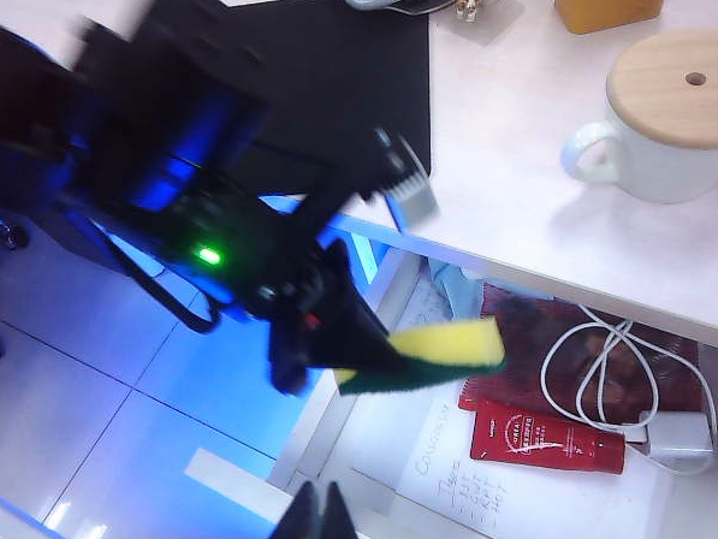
Input: Estimate the depth separation of the open drawer @ column 327, row 436 relative to the surface at column 221, row 178. Measure in mm. Number only.
Output: 224
Input: For this image, is the camera closer to the wooden lid @ column 677, row 119 or not, when compared with the yellow tin @ column 605, row 4?
Output: yep
Input: how far is the open drawer @ column 327, row 436 from the surface at column 321, row 96 in real life
Measure in mm. Number only.
Output: 311
Input: Where along the depth axis is the cleaning sponge @ column 441, row 347, counting from the camera (mm)? Number only.
Output: 314
Input: Is the gap between the camera and the surface at column 321, row 96 smaller than 720 mm?
Output: yep
Input: Who's farther from the camera here, the surface at column 48, row 207 or the surface at column 262, row 359?
Output: surface at column 262, row 359
